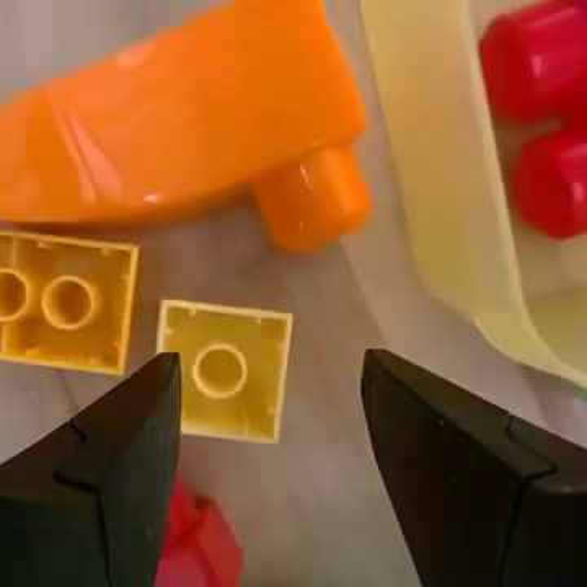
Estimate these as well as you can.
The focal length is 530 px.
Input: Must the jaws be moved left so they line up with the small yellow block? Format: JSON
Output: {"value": true}
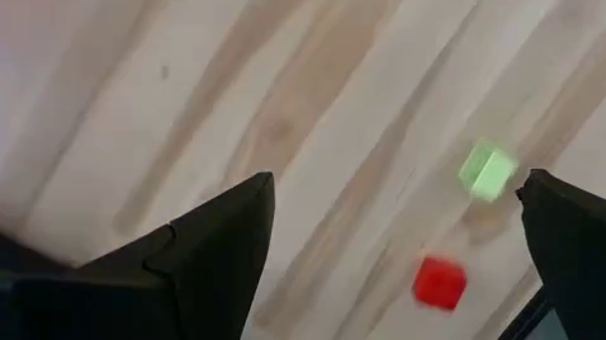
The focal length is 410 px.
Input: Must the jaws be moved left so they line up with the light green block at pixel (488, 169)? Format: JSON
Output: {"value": false}
